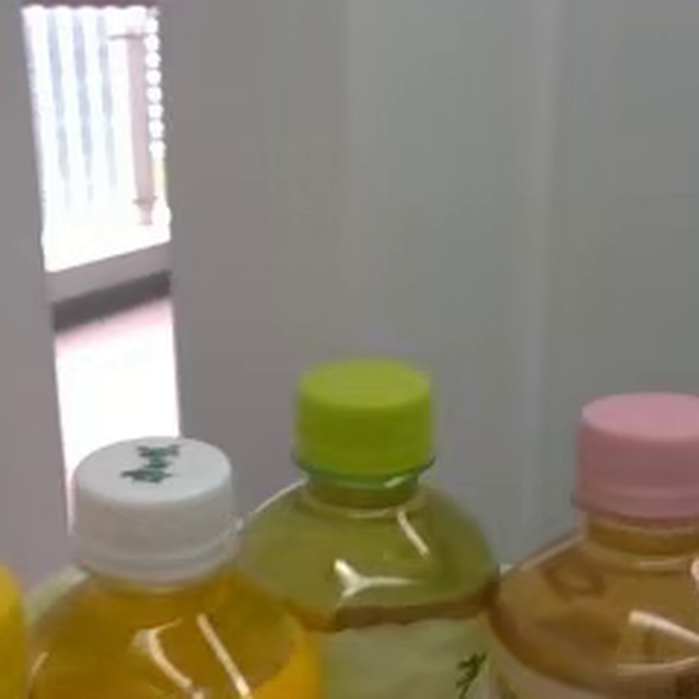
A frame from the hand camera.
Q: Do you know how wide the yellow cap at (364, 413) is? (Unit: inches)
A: 1.2 inches
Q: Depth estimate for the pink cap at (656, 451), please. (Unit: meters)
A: 0.221 meters
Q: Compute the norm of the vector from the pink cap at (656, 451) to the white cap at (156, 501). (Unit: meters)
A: 0.096 meters
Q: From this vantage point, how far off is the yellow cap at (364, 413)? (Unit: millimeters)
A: 247 millimeters
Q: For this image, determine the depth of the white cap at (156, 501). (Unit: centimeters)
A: 21.0 centimeters
